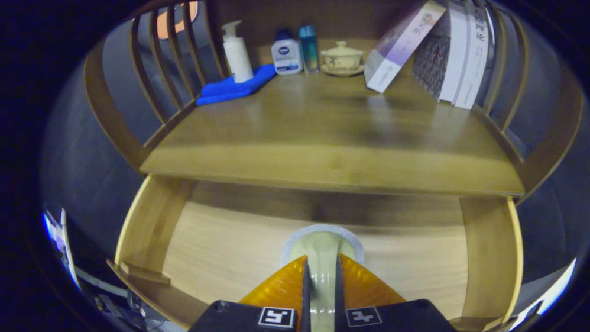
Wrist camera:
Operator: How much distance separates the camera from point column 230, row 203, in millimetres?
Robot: Depth: 291 millimetres.
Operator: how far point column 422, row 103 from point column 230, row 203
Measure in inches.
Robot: approx 13.6 inches
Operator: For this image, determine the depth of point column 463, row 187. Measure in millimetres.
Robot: I'd say 118 millimetres.
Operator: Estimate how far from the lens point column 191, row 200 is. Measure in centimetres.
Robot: About 31.2 centimetres.
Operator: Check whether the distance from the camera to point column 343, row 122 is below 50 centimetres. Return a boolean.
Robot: true
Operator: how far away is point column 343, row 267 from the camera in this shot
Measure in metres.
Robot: That's 0.109 metres.
